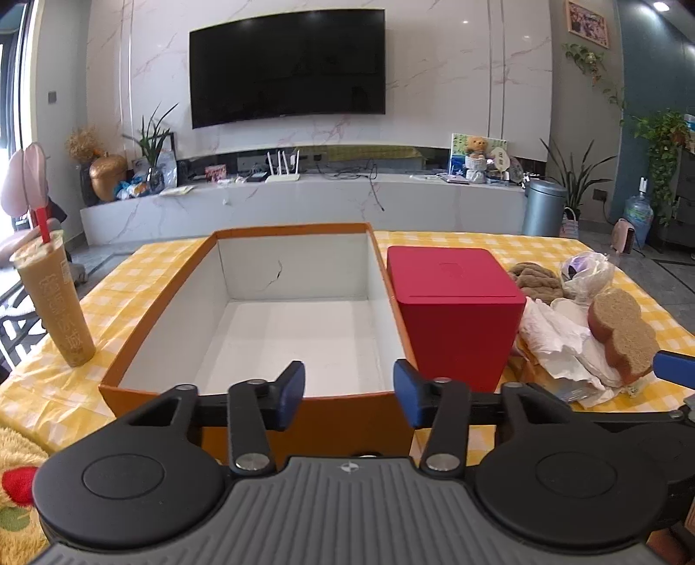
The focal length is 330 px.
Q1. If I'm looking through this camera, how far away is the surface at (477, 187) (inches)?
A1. 63.3

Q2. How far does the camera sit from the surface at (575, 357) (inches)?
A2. 9.8

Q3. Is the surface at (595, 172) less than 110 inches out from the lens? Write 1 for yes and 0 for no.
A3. 1

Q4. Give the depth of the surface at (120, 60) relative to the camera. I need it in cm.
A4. 134.5

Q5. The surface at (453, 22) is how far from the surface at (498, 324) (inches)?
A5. 77.6

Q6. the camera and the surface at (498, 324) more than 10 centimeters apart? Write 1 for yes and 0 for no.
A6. 1

